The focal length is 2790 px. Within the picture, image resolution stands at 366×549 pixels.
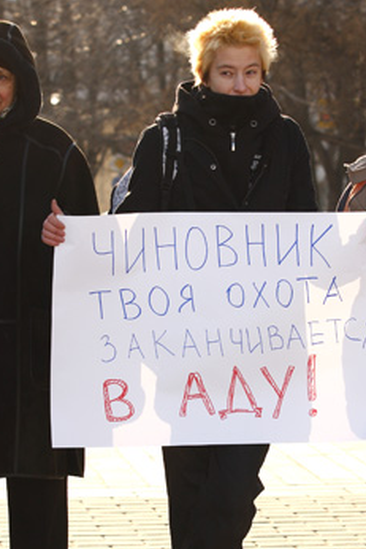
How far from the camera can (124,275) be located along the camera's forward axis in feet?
28.1

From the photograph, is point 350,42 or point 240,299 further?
point 350,42

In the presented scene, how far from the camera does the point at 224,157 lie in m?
8.62

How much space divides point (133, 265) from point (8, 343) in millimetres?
535

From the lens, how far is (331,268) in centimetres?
861

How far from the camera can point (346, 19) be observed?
31.6 m

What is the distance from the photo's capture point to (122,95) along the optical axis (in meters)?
48.1

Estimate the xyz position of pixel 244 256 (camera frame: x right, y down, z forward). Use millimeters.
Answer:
(190, -56, 8556)

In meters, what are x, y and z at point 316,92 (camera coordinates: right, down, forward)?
(1.87, -2.55, 39.26)

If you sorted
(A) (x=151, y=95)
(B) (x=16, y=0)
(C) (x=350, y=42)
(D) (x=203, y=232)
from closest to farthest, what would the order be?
(D) (x=203, y=232) → (C) (x=350, y=42) → (A) (x=151, y=95) → (B) (x=16, y=0)

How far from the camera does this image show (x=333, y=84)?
3550 centimetres

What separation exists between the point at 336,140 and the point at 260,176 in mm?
26240

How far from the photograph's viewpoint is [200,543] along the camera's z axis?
8.43m

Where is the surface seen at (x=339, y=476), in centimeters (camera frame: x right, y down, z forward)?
(85, 109, 1505)

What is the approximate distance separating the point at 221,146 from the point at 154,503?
208 inches

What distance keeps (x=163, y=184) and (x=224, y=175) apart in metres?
0.19

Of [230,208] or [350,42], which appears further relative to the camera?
[350,42]

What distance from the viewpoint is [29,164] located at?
8927 mm

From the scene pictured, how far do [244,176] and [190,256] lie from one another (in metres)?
0.32

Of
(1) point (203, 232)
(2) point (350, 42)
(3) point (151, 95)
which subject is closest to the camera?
(1) point (203, 232)

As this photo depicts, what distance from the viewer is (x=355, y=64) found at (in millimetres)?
32342

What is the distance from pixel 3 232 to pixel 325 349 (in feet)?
3.58

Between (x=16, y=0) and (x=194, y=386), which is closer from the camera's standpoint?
(x=194, y=386)
